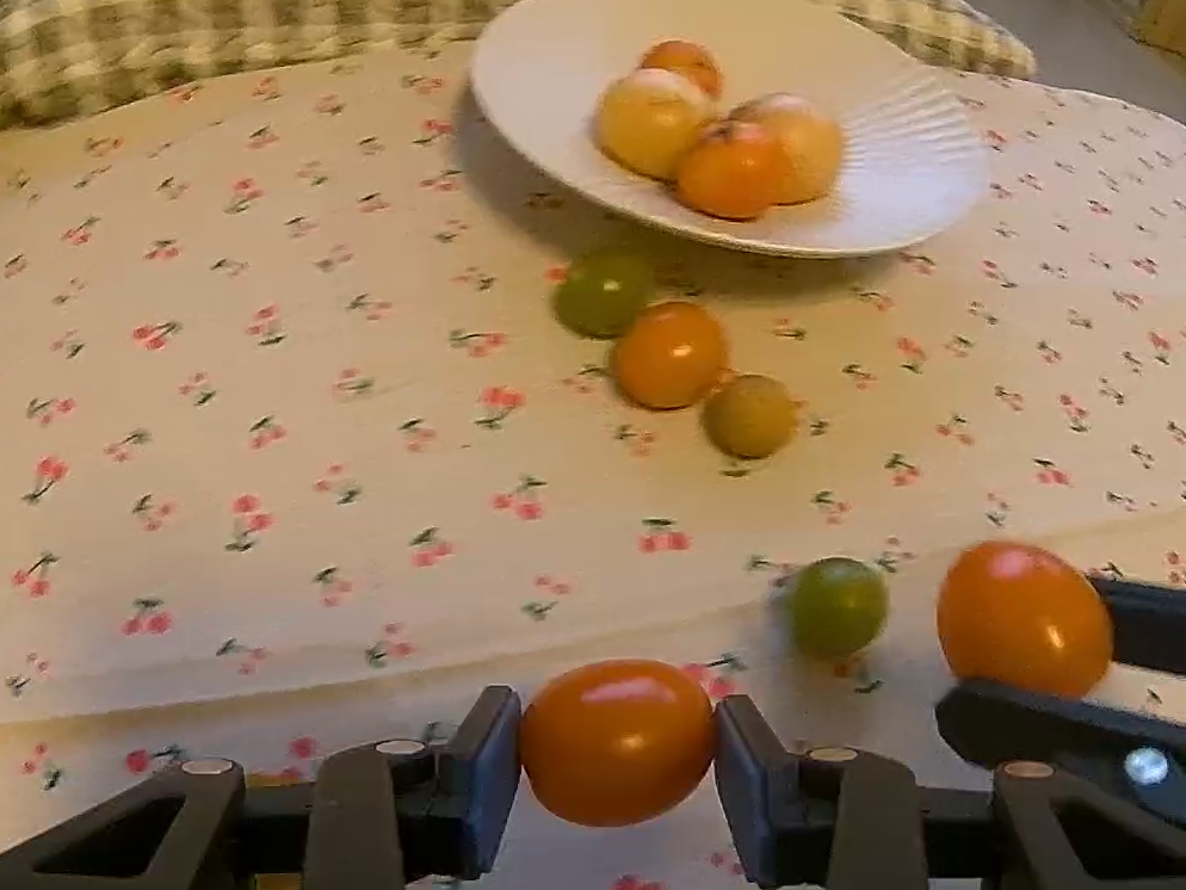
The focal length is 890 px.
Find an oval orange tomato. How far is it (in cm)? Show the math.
Position in the image: (619, 742)
Opposite edges: (618, 660), (618, 827)
Span in pixels = 827 - 660 = 167 px
True span ≈ 2.8 cm
Distance from the camera = focal length * true span / span in pixels = 890 * 2.8 / 167 = 14.9 cm
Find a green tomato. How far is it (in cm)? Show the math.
Position in the image: (835, 606)
Opposite edges: (823, 663), (848, 559)
Span in pixels = sqrt((848 - 823)^2 + (663 - 559)^2) = 107 px
True span ≈ 2.9 cm
Distance from the camera = focal length * true span / span in pixels = 890 * 2.9 / 107 = 24.1 cm
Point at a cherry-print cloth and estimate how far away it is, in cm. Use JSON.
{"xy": [164, 406], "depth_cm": 26.3}
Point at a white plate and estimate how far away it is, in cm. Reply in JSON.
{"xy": [903, 109], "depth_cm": 35.6}
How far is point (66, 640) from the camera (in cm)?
21.7
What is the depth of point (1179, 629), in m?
0.145
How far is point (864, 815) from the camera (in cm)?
8.7
